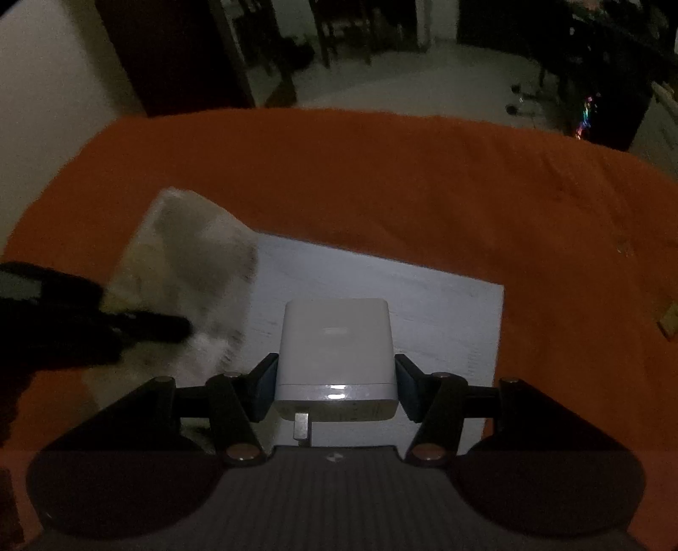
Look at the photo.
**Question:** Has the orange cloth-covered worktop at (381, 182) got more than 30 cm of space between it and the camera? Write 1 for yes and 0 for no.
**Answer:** 1

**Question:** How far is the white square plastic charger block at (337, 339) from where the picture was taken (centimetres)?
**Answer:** ~12.7 cm.

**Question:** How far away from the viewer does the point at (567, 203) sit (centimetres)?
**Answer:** ~41.6 cm.

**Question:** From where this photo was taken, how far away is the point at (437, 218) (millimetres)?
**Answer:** ~444 mm.

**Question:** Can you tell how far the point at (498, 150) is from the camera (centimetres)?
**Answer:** ~49.8 cm.

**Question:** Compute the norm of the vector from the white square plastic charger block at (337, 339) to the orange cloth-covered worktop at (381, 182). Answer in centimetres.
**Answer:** ~43.3 cm.

